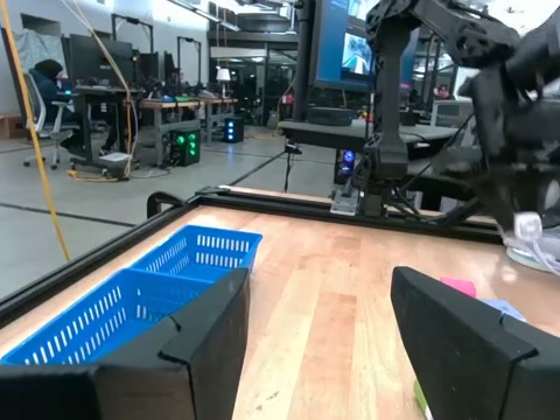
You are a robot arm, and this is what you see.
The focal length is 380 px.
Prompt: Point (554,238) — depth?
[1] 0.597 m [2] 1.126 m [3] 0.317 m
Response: 1

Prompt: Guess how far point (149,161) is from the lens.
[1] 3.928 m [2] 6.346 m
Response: 1

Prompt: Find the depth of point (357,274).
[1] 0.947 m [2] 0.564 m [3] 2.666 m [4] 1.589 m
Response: 2

